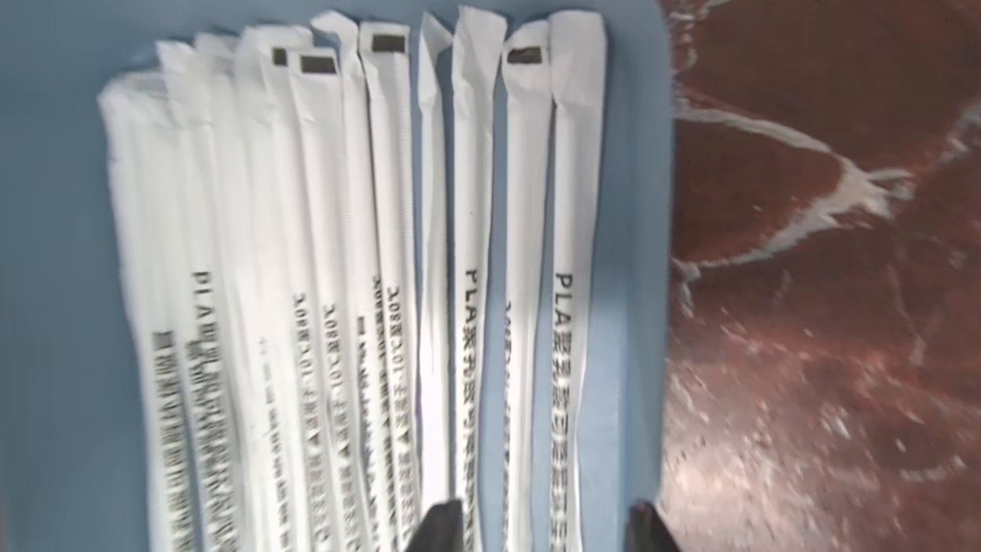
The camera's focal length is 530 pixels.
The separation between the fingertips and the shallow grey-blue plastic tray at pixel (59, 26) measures 0.192 m.
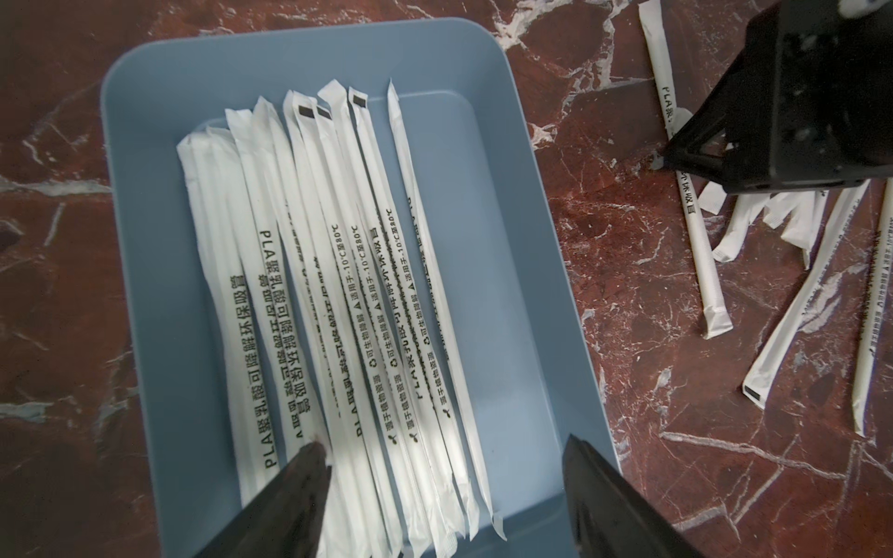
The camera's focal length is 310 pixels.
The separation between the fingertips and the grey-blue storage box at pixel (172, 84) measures 0.196 m.
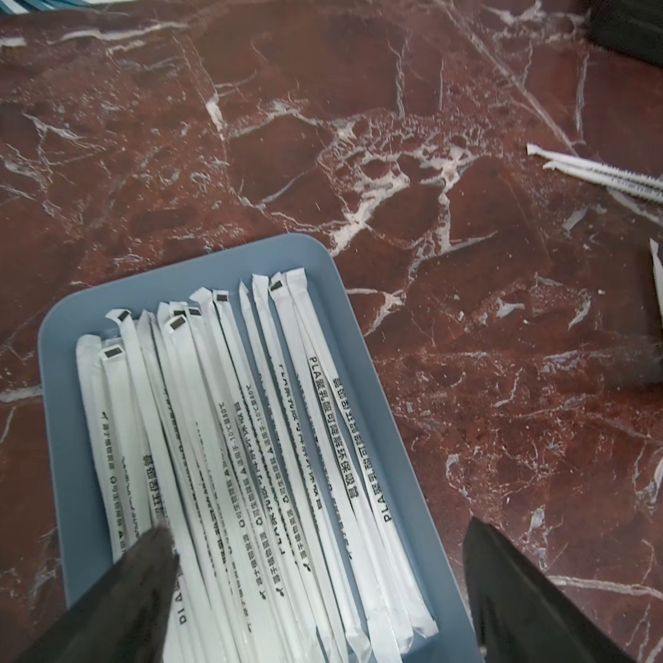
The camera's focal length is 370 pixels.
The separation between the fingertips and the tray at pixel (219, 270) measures 0.195 m.
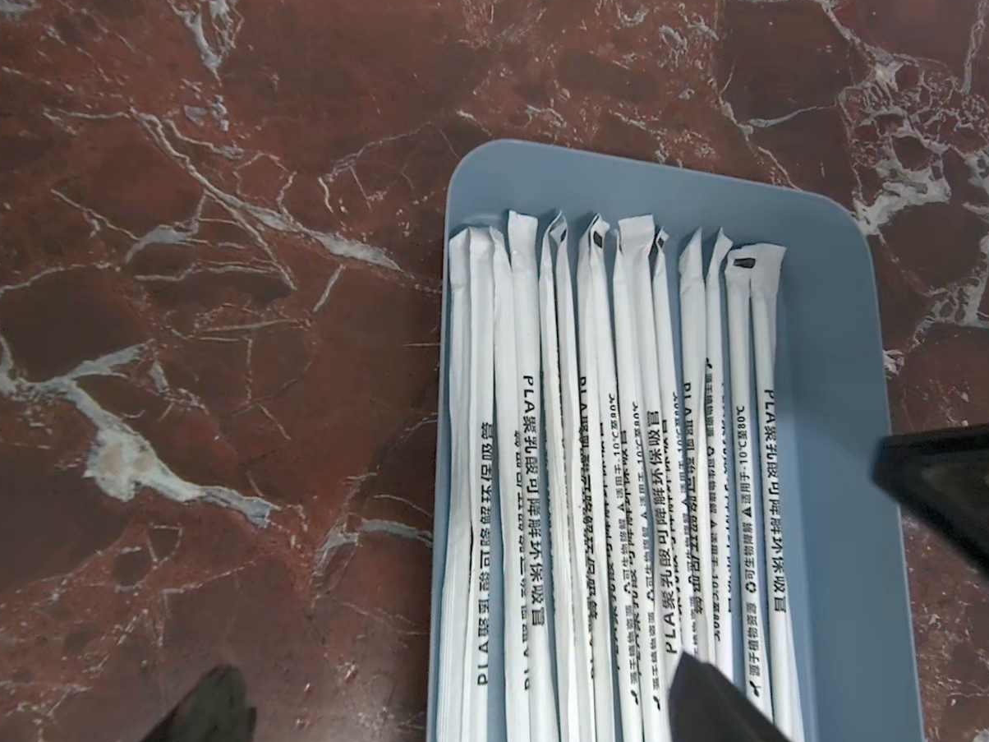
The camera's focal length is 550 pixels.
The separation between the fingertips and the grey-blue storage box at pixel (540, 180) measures 0.180 m.
